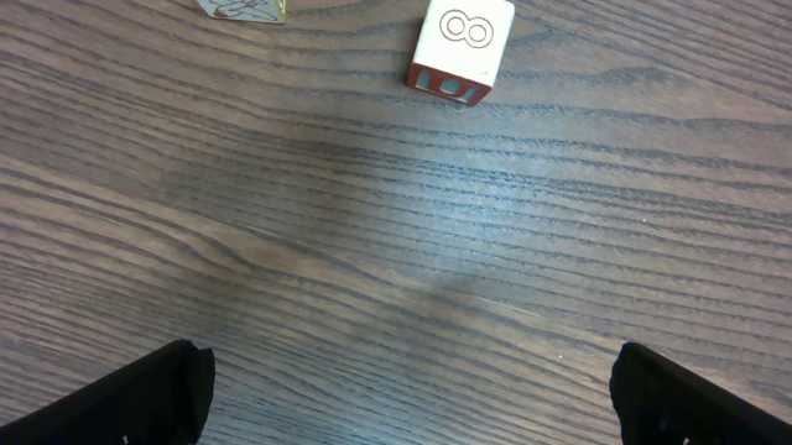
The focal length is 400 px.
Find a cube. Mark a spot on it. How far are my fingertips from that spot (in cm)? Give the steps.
Where the fingertips would meet: pixel (393, 366), depth ≈ 9.5 cm
Cube: pixel (465, 29), depth ≈ 14.2 cm
Forward = object depth - fingertip depth = 14.2 - 9.5 = 4.7 cm
Right of the fingertips ≈ 2.5 cm
Down from the fingertips ≈ -10.3 cm
Straight-line distance = sqrt(forward^2 + right^2 + down^2) = sqrt(4.7^2 + 2.5^2 + (-10.3)^2) = 11.6 cm
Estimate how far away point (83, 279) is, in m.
0.165
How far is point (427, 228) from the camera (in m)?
0.173
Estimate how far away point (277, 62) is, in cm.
16.7
